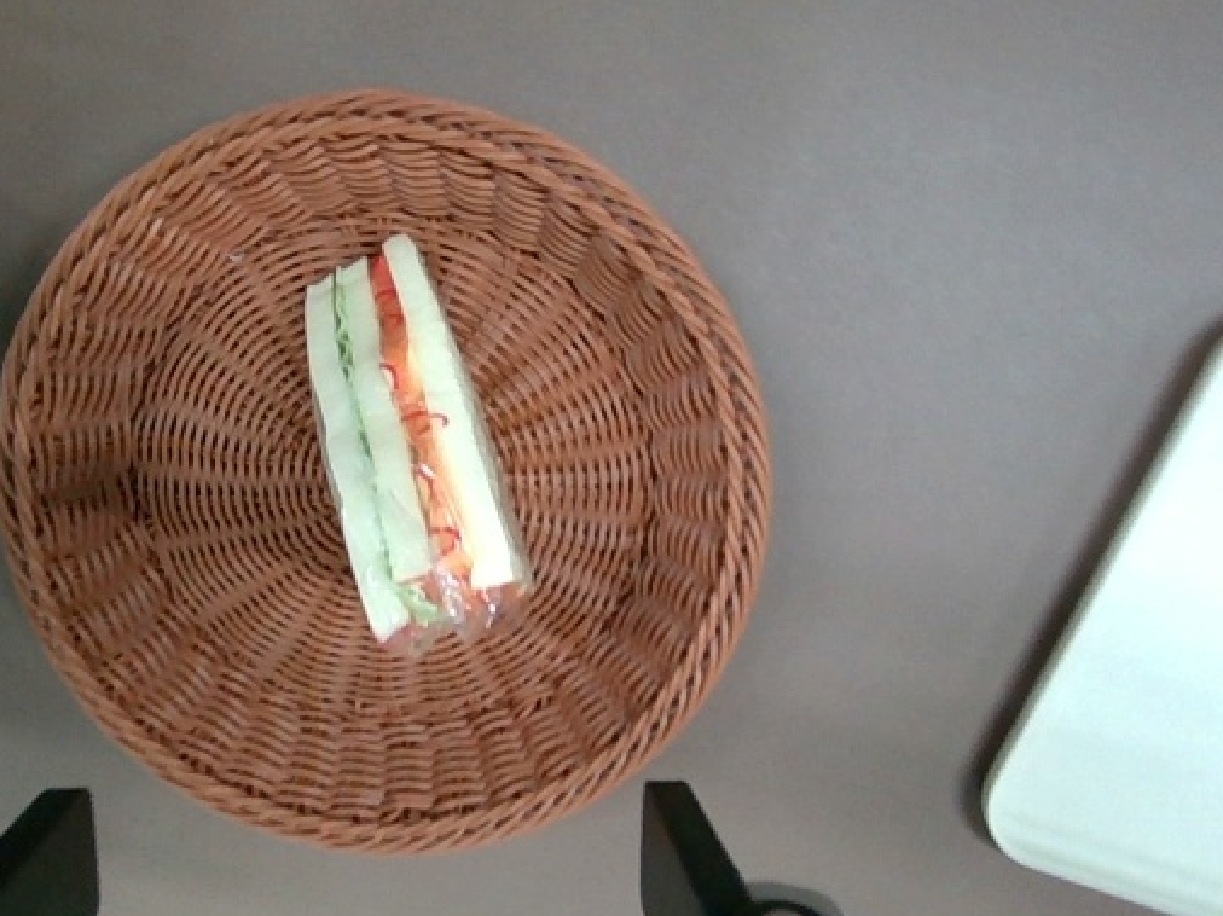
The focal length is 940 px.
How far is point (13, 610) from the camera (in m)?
0.429
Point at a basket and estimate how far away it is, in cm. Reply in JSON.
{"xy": [172, 528], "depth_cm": 40.4}
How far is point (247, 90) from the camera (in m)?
0.373
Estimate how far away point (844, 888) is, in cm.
44.4
